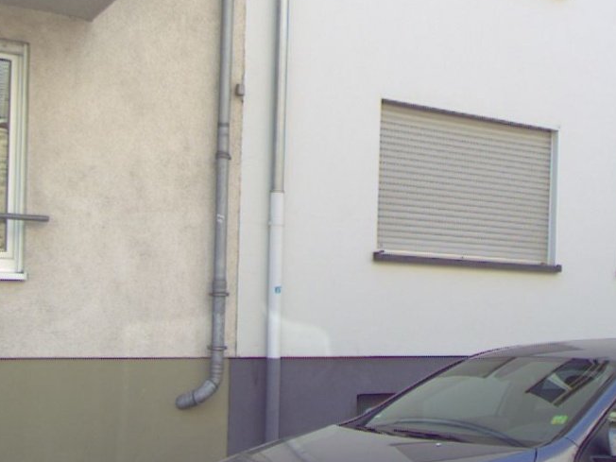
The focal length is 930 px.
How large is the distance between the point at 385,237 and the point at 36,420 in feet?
11.7

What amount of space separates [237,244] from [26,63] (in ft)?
6.98

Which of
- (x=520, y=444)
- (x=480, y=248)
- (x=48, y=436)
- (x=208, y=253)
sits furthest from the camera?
(x=480, y=248)

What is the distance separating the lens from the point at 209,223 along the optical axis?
7548 mm

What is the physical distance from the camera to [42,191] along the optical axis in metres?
7.00

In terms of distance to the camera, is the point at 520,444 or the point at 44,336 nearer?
the point at 520,444

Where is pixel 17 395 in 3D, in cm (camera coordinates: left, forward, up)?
(216, 683, -118)

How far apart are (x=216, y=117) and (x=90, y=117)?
103 cm

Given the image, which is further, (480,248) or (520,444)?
(480,248)

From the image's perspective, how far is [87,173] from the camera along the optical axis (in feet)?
23.5

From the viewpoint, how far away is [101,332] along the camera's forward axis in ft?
23.5

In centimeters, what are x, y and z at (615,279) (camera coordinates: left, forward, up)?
(-341, 1034, -53)

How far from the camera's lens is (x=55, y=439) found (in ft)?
22.6

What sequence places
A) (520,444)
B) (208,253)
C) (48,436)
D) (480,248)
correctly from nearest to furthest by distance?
(520,444) → (48,436) → (208,253) → (480,248)

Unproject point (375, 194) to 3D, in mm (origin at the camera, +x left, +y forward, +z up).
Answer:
(-618, 8667, 316)

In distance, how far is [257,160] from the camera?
7.92 metres

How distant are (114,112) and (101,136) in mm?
217

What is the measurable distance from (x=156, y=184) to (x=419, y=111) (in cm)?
285

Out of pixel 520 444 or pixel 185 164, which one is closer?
pixel 520 444

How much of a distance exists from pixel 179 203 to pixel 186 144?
47cm

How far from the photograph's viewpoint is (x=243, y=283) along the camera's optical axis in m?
7.80

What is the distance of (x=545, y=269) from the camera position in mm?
9758

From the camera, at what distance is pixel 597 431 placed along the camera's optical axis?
3661 mm
